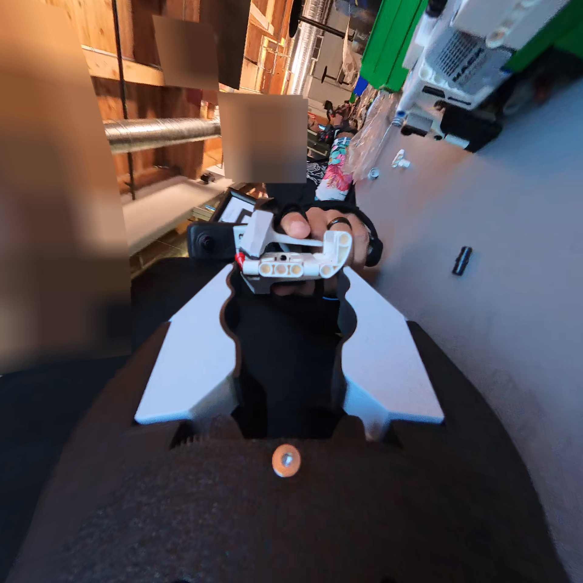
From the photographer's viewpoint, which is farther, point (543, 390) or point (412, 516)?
point (543, 390)

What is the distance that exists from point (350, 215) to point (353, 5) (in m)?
1.395

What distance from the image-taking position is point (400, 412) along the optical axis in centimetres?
6.2

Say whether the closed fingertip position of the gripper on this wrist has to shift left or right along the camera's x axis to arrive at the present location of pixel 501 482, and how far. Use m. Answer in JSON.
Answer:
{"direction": "right", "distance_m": 0.043}

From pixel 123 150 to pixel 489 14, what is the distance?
9.716 ft

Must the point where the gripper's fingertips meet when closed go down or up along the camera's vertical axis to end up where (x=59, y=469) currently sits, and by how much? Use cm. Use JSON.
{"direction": "down", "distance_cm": 5.3}

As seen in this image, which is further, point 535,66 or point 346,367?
point 535,66

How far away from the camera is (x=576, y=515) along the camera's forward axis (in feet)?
0.209

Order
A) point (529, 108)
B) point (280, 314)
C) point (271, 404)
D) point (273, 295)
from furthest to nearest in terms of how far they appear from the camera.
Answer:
1. point (273, 295)
2. point (280, 314)
3. point (271, 404)
4. point (529, 108)

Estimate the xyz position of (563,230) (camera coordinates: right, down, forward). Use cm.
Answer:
(10.3, -2.3, 9.3)

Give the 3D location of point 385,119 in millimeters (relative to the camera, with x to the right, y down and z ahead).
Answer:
(188, -346, 491)

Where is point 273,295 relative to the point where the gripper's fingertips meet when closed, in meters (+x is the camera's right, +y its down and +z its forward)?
(-0.026, 0.021, 0.202)

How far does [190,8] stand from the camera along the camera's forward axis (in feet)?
9.774

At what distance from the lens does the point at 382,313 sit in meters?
0.096

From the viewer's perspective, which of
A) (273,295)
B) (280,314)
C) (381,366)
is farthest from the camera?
(273,295)

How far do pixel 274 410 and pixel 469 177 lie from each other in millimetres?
249

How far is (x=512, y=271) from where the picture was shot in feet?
0.354

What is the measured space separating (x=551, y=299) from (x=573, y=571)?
0.250 ft

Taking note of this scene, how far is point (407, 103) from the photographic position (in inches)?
5.99

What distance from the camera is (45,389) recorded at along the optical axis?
8.55 inches

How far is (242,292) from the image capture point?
1.144ft

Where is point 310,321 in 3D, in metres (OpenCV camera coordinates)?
(0.025, 0.040, 0.326)

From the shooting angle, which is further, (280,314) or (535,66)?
(280,314)

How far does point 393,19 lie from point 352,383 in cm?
53.6

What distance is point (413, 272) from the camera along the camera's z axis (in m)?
0.196

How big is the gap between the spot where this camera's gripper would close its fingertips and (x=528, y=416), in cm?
12.1

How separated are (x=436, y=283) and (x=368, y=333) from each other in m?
0.103
